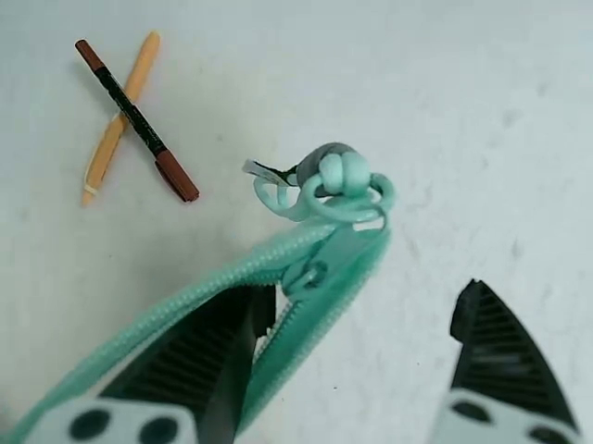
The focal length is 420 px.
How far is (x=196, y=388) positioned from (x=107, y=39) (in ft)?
1.047

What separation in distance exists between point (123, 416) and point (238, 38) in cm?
29.9

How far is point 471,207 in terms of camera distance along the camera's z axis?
0.301m

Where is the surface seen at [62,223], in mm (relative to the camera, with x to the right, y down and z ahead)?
(-178, 1, 309)

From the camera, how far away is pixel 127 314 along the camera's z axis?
0.301 metres

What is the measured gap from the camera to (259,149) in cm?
30.8

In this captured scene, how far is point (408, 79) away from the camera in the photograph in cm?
30.9

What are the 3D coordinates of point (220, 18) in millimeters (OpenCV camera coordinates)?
(-64, -154, 317)

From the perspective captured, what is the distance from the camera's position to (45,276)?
1.002ft

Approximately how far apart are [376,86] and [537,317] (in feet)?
0.662

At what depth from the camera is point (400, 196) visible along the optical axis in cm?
30.3

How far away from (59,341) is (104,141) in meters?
0.148

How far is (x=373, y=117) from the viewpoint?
0.308m

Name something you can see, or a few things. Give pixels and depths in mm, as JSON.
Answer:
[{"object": "mint green pouch", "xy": [306, 268], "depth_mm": 122}]

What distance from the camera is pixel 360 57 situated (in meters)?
0.312
